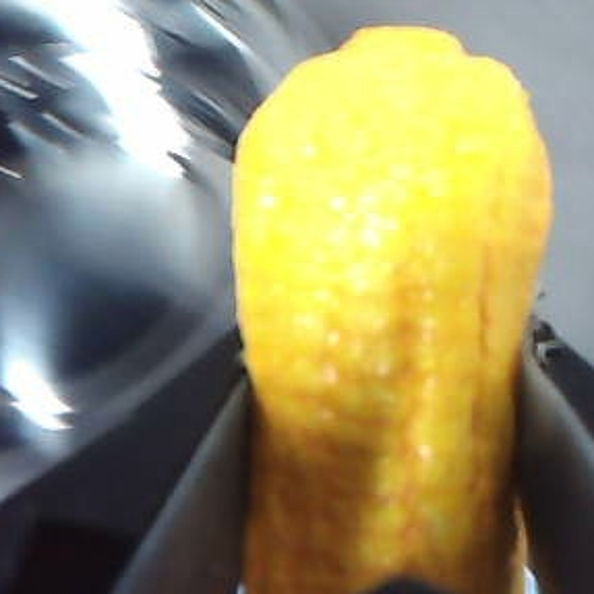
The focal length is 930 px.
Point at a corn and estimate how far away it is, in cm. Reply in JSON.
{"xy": [394, 185], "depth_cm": 9.6}
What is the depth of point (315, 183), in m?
0.098
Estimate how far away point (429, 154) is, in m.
0.098
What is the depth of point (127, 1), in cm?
38.0
